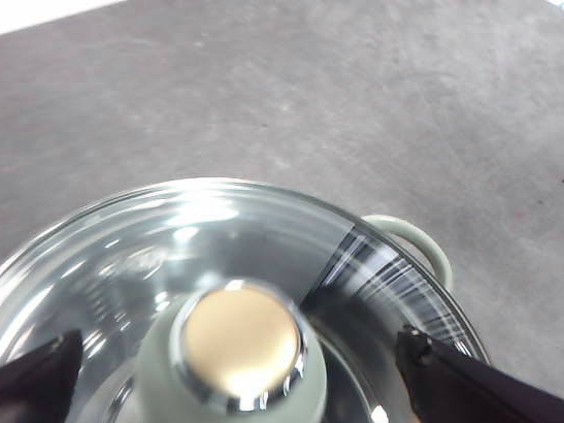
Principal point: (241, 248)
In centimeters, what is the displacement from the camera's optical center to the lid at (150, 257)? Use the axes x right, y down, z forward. (-5.1, 0.5, 26.2)
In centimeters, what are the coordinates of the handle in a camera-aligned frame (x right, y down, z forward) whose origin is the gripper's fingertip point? (9.1, -4.2, 15.6)
